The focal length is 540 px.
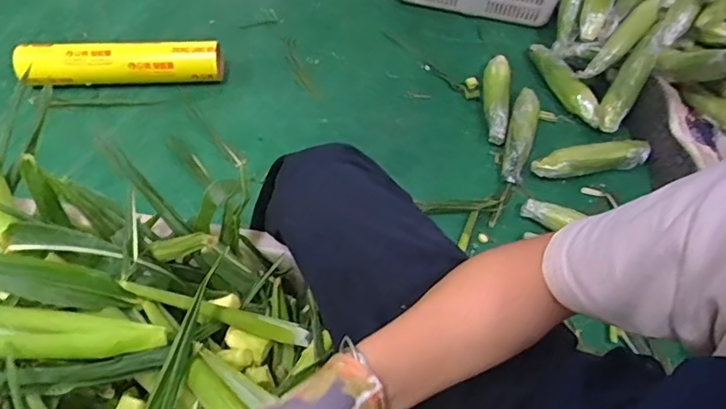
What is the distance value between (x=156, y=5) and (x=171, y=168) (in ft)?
2.038

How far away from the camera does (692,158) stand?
3.480ft

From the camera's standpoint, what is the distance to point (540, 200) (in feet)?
3.582

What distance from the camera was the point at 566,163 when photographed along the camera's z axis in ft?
3.637

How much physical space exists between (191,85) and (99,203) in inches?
27.33

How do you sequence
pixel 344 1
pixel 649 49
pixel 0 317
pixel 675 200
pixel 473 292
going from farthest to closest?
pixel 344 1 → pixel 649 49 → pixel 0 317 → pixel 473 292 → pixel 675 200

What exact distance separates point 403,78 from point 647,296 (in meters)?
1.049

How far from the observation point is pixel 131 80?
47.43 inches

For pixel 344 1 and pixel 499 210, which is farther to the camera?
pixel 344 1

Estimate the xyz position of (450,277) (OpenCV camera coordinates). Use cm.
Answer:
(6.5, 5.5, 40.4)

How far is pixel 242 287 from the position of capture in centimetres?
58.8

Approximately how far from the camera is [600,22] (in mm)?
1269

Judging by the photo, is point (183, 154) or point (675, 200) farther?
point (183, 154)

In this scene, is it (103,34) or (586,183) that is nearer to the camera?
(586,183)

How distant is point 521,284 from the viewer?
390mm

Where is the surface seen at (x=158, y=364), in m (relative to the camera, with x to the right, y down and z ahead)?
(-0.183, 0.143, 0.486)

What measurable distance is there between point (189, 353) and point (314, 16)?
1.040 meters

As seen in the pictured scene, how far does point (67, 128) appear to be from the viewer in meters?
1.133

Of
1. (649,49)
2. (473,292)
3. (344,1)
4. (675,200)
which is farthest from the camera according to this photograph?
(344,1)

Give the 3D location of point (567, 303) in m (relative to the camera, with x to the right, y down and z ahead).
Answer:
(0.146, 0.071, 0.384)

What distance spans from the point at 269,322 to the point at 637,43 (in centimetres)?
108.8

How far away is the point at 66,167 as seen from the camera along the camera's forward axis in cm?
108.5

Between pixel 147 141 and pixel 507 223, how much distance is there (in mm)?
761
